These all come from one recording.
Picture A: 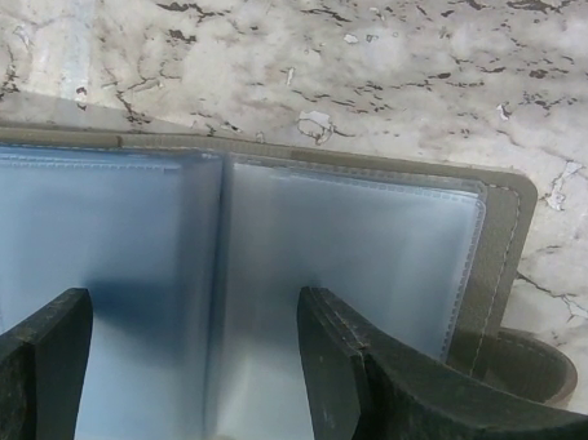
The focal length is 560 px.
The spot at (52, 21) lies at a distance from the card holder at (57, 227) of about 0.052 m.
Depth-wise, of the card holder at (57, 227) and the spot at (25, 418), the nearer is the spot at (25, 418).
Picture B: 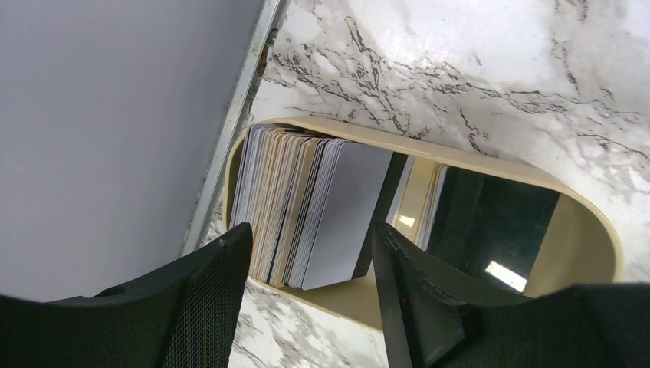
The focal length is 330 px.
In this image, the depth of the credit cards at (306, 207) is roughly 0.167 m.
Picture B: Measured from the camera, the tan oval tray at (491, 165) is 0.145 m away.
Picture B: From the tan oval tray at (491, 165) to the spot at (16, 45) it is 0.199 m.
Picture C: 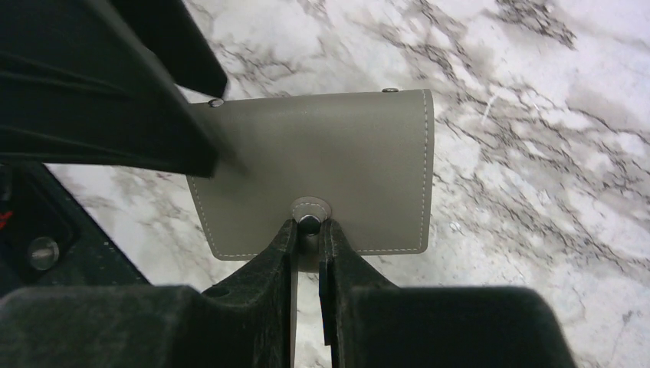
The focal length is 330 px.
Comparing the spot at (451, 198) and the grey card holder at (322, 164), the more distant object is the spot at (451, 198).
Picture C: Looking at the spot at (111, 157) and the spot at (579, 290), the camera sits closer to the spot at (111, 157).
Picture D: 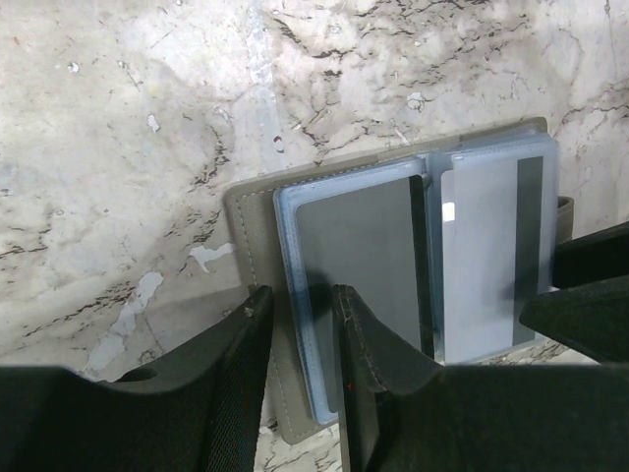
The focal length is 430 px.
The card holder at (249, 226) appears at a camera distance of 0.147 m.
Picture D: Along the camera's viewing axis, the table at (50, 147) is 0.116 m out.
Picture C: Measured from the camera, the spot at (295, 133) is 0.133 m away.
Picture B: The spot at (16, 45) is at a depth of 0.129 m.
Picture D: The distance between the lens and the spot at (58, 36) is 0.112 m.
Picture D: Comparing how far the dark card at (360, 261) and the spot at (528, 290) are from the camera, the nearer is the dark card at (360, 261).
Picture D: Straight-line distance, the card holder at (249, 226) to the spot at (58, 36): 0.075 m.
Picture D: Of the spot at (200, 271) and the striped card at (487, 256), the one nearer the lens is the spot at (200, 271).
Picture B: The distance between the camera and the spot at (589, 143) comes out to 0.159 m.
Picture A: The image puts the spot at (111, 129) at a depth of 0.144 m.
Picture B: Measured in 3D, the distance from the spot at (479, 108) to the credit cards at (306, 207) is 0.104 m.
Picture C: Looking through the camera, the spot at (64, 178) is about 0.312 m away.
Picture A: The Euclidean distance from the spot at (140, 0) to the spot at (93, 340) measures 0.089 m.
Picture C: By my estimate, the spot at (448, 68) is 0.264 m from the camera.
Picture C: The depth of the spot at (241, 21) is 0.294 m.
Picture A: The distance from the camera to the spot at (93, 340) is 0.147 m.
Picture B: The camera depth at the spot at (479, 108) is 0.172 m.
